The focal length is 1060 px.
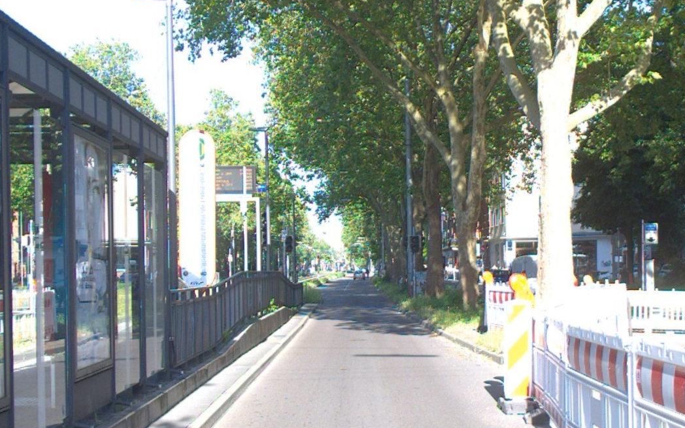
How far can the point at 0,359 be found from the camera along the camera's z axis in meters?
6.23

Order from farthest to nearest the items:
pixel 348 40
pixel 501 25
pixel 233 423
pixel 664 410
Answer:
pixel 348 40, pixel 501 25, pixel 233 423, pixel 664 410

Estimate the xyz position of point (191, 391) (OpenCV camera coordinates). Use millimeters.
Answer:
(-1759, 1974, 12244)

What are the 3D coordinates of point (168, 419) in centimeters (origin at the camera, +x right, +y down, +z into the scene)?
(-169, 190, 1020)

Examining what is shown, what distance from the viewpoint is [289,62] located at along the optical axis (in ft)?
149

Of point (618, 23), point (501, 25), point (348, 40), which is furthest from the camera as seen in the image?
point (348, 40)

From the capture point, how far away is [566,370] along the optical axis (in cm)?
940

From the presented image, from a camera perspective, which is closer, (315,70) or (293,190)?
(315,70)

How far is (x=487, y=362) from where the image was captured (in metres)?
17.8

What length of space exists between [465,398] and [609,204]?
49.0 metres

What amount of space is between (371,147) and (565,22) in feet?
173

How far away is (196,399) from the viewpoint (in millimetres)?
11714

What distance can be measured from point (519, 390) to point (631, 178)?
1547 inches

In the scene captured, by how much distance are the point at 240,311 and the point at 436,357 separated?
3638 mm

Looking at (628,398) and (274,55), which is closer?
(628,398)

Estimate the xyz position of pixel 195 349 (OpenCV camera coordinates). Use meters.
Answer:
(-1.90, 1.68, 13.65)

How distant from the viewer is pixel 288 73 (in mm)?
48396

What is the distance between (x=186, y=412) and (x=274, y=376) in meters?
4.79

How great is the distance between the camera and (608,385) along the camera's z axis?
7509mm

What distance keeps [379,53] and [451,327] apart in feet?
45.7

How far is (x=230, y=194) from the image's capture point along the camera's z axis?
85.3 feet

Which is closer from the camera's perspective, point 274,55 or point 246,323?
point 246,323

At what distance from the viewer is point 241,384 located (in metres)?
13.4
